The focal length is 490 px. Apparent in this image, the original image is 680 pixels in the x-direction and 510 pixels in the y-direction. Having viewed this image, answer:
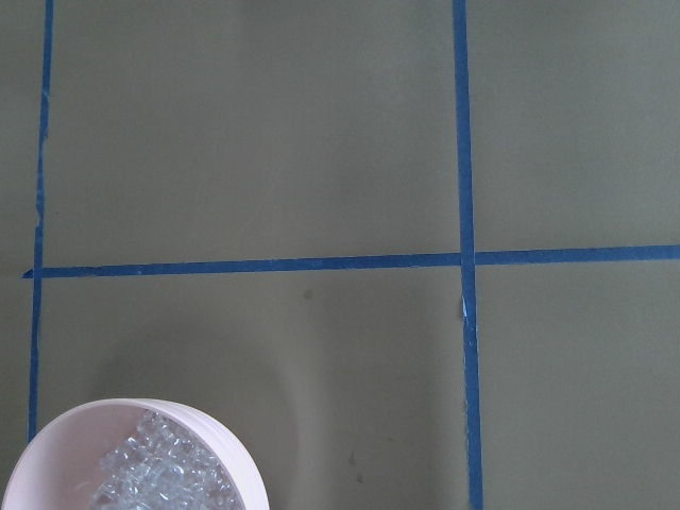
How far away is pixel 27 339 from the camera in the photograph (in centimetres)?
47.5

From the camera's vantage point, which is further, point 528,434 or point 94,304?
point 94,304

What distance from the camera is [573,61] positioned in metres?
0.374

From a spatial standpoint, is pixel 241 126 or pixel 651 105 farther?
pixel 241 126

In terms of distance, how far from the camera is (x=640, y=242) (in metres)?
0.354

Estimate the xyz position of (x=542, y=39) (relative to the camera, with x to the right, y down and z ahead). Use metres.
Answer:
(0.156, -0.166, 0.380)

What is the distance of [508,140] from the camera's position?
1.250 feet

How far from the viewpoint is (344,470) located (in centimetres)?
39.2

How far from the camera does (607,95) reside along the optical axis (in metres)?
0.366

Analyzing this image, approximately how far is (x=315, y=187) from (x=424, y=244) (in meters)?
0.104

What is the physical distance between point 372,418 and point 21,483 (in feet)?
0.865

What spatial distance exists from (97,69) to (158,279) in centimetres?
21.9

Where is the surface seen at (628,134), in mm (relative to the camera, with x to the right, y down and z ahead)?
(211, -88, 361)

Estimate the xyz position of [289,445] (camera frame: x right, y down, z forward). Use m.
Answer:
(-0.043, 0.158, 0.404)

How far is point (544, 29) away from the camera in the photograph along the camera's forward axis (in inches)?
14.98

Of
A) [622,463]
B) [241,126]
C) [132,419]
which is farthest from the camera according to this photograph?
[241,126]

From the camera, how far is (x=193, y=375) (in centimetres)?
43.0

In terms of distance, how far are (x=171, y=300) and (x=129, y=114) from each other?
0.183 m

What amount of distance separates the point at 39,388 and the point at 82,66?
31.6 cm

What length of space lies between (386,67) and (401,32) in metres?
0.031

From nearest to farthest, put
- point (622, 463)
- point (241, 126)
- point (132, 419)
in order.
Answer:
point (622, 463)
point (132, 419)
point (241, 126)

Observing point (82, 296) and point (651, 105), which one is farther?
point (82, 296)

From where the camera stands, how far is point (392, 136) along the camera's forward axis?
1.323ft
